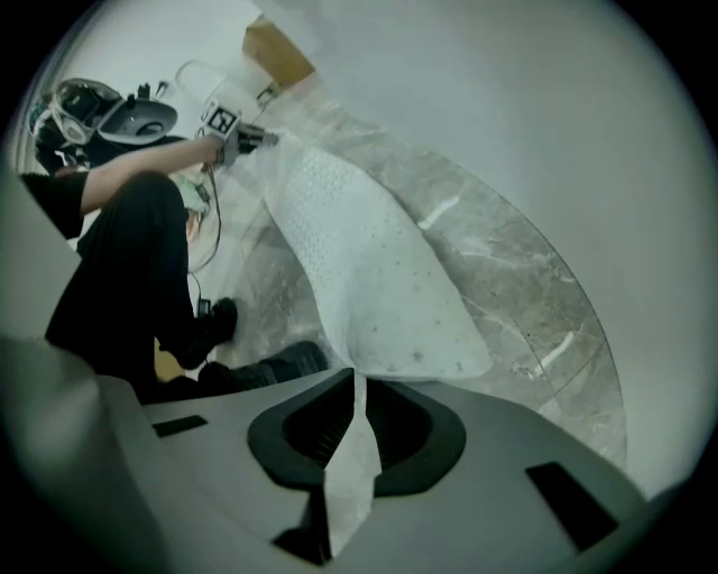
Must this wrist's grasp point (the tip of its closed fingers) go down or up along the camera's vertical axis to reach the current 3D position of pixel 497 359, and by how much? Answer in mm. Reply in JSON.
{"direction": "down", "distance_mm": 42}

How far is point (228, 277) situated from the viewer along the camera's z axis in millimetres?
492

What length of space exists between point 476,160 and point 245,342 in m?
0.627

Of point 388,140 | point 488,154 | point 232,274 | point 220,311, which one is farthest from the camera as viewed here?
point 232,274

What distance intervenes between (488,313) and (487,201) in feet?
0.543

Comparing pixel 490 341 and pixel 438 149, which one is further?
pixel 438 149

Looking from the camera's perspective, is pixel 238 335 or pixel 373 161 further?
pixel 238 335

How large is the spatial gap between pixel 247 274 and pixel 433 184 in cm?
49.9

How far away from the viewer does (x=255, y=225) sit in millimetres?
457

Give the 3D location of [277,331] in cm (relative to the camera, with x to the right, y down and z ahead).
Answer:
(-17.4, 9.9, 34.5)

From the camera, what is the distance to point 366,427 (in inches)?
9.12

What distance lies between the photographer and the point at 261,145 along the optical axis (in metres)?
0.321

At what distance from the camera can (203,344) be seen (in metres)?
0.380

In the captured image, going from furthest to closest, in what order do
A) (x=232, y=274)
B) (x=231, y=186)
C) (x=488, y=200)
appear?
(x=231, y=186), (x=232, y=274), (x=488, y=200)

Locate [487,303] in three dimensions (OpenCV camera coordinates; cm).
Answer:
(17.1, 2.2, 18.9)

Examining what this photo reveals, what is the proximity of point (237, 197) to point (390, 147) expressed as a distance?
25.97 inches

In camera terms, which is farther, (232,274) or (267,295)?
(232,274)

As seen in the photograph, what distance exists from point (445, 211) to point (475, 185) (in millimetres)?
69

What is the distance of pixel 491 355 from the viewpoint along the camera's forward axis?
0.582 ft

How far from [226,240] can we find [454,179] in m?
0.744

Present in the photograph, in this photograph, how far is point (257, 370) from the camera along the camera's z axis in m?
0.252

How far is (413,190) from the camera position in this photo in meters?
0.256

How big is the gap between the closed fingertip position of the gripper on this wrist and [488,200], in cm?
29.0

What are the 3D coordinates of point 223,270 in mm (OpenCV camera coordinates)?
(-482, -57, 517)

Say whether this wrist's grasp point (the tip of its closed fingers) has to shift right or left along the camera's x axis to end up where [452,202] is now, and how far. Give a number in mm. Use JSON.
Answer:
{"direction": "right", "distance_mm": 154}

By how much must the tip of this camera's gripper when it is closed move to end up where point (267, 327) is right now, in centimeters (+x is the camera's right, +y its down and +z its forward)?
(-20.2, 4.4, 25.6)

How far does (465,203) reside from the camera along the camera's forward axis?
0.708 ft
